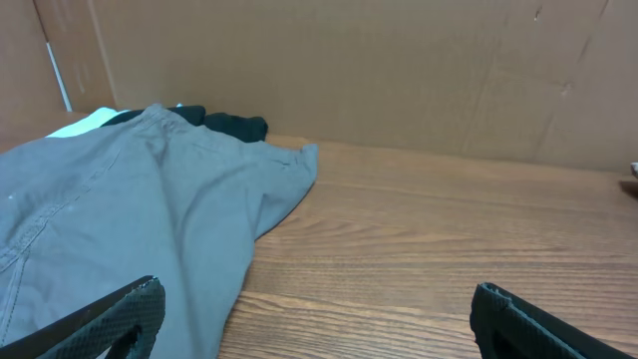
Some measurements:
By my estimate, the point at (475, 161) is 0.599m from the camera.
The scene depth at the point at (556, 325) is 0.067m.
The z-distance from the camera to the point at (392, 117) is 0.592m.
Looking through the camera, the point at (127, 177) is about 0.338m away.
From the point at (475, 161) to the point at (556, 325) it is 0.585m.
